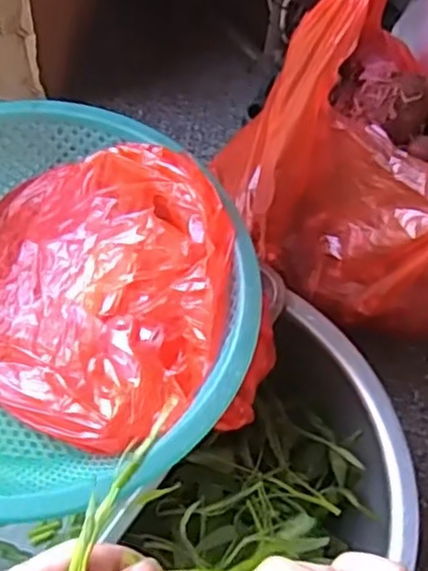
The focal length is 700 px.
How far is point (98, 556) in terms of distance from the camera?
345 mm

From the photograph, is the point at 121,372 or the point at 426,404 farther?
the point at 426,404

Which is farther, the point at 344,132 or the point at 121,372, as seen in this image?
the point at 344,132

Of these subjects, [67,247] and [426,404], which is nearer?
[67,247]

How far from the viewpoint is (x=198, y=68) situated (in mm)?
962

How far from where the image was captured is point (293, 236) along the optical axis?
702 millimetres

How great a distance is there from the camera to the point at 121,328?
569 mm

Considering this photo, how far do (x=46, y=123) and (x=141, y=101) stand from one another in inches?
13.54

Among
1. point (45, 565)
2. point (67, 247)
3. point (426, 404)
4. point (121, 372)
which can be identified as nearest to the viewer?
point (45, 565)

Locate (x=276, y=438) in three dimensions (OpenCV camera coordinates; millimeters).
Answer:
(61, 151, 692)

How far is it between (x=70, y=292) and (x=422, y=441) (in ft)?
1.36

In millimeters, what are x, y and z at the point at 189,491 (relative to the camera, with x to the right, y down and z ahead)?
(-24, 197, 665)

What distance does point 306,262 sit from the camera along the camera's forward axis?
0.71 metres

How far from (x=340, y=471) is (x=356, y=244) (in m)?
0.22

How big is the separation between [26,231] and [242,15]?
474 mm

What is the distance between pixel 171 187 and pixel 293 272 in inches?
7.91

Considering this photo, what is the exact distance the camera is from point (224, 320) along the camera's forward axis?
53.3 cm

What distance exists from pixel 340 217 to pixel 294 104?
0.13 meters

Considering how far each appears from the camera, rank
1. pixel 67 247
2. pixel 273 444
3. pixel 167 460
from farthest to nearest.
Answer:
pixel 273 444 > pixel 67 247 > pixel 167 460

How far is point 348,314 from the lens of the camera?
69.4cm

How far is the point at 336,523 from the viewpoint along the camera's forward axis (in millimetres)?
649

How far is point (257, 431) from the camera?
677 millimetres

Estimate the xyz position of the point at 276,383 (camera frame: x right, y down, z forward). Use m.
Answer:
(0.064, 0.102, 0.727)
